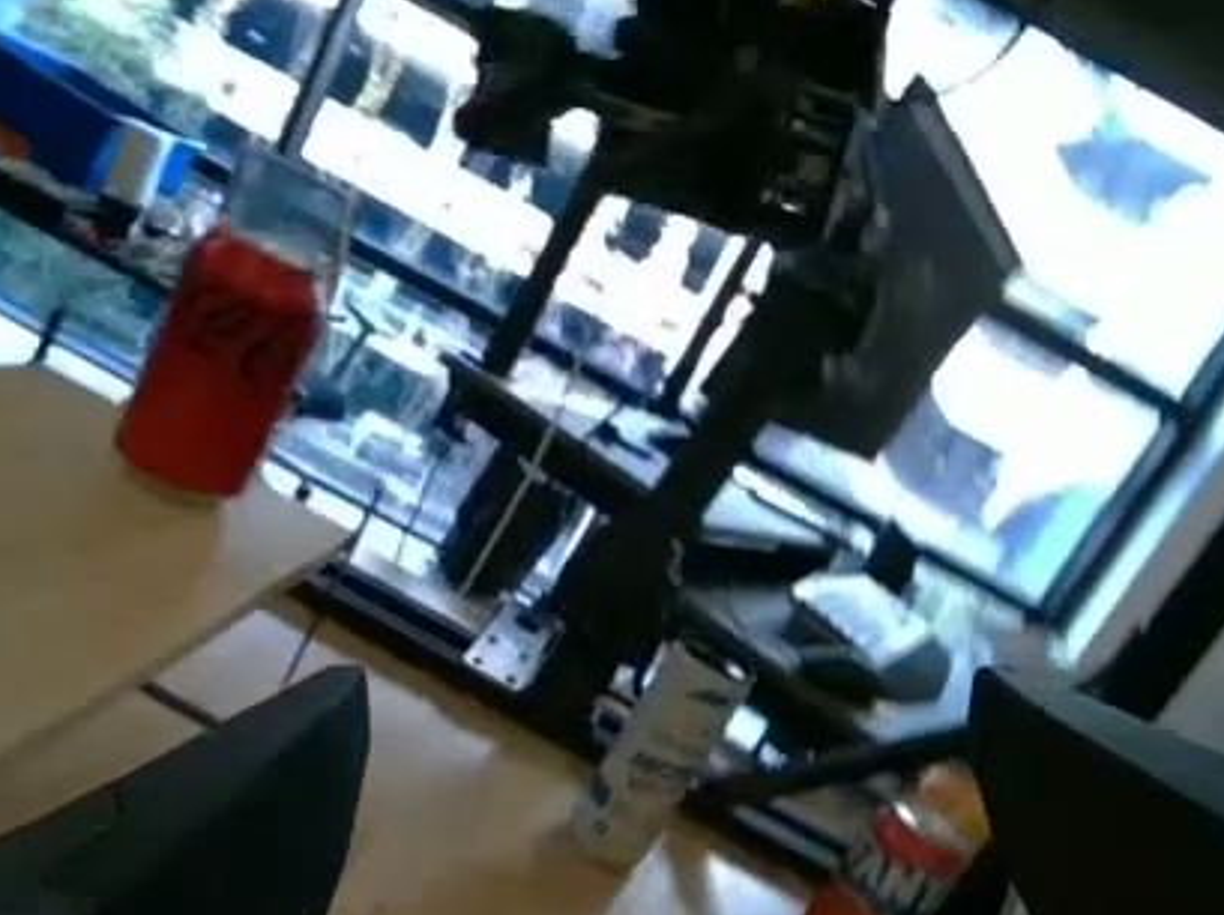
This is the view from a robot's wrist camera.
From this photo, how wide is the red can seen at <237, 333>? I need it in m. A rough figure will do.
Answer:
0.07 m.
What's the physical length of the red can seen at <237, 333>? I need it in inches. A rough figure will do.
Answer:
5 in.
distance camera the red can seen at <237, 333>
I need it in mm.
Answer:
437 mm.
